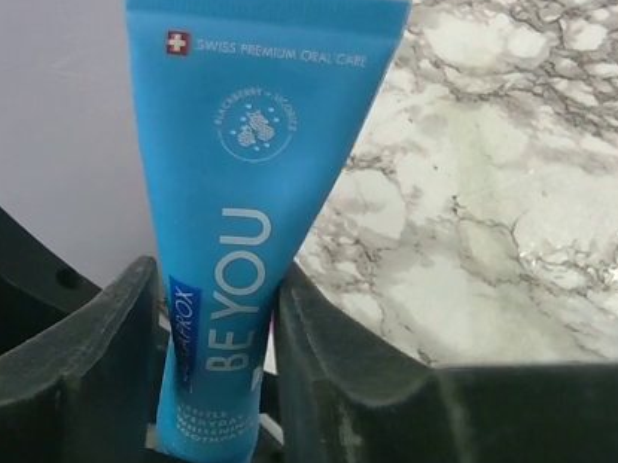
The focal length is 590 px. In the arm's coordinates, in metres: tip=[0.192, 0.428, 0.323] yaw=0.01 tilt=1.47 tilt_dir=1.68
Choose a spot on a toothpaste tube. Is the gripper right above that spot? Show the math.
Toothpaste tube: pixel (258, 75)
Spot straight below the gripper: (614, 421)
Offset right in the image ≈ 0.056 m, after correcting for the viewing angle (in raw pixels, the point is left of the landing spot)
Offset up in the image ≈ 0.003 m
Image right, in the arm's axes = (cos(yaw), sin(yaw)) = (cos(0.01), sin(0.01)) = (1.000, 0.010)
Image up, in the arm's axes = (-sin(yaw), cos(yaw)) = (-0.010, 1.000)
Move = offset right × image right + offset up × image up = 0.056 × (1.000, 0.010) + 0.003 × (-0.010, 1.000) = (0.056, 0.004) m
Goal = tip + move = (0.192, 0.428) + (0.056, 0.004) = (0.248, 0.432) m
Distance to move = √(0.056² + 0.004²) = 0.056 m
Lined up (within 0.02 m)? 0.056 ≥ 0.02, so no
